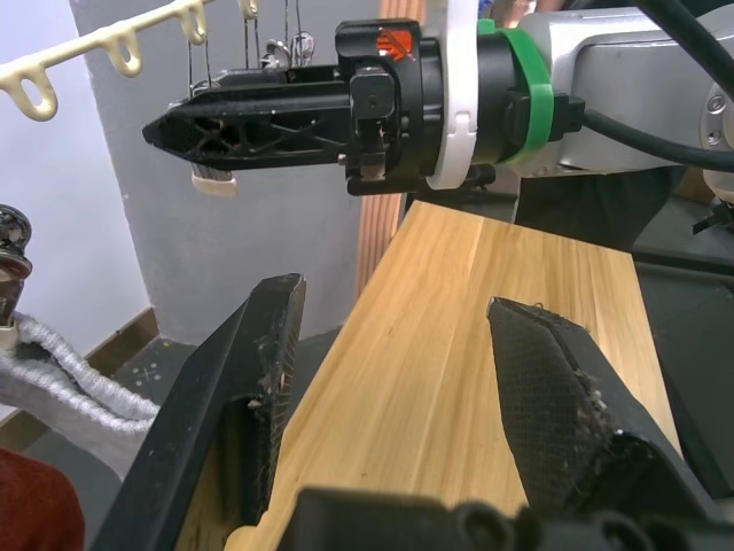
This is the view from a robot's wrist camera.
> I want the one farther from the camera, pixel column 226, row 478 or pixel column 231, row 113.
pixel column 231, row 113
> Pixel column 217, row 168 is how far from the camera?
15.6 cm
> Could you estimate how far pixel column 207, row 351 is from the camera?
7.0 cm
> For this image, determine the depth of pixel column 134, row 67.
15.3 cm
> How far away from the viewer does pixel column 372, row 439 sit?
34.0 cm
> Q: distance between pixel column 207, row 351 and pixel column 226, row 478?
1.9 cm
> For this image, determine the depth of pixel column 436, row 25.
14.6 cm
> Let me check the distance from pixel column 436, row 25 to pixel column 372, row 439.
28.3 cm
